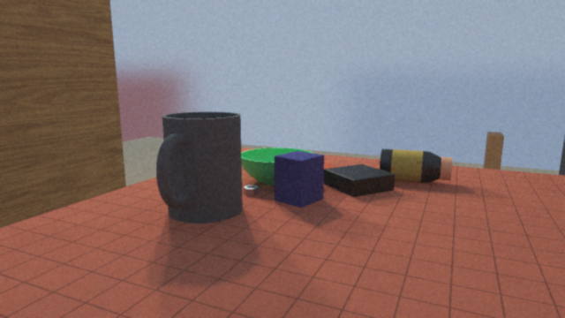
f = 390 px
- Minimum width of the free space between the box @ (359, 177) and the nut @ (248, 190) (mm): 93
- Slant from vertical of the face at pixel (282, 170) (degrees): 0
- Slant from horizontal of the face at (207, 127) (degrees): 90
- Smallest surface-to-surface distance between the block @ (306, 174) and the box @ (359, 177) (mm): 35
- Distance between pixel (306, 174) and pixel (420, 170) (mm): 171
